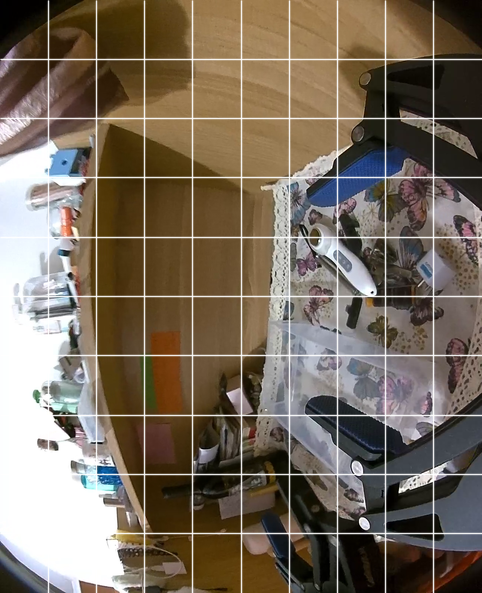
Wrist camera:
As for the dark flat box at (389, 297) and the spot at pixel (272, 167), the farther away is the spot at pixel (272, 167).
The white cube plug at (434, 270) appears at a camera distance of 16 cm.
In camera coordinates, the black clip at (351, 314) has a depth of 30 cm.
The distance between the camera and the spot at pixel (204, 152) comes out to 29 cm.
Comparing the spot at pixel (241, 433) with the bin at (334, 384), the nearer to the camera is the bin at (334, 384).
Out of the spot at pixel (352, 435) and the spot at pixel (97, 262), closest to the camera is the spot at pixel (352, 435).
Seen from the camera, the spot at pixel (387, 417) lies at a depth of 22 cm.
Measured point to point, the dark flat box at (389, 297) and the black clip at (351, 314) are 7 cm apart.
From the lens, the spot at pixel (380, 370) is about 25 cm away.
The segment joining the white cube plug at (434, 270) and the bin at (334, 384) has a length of 23 cm.
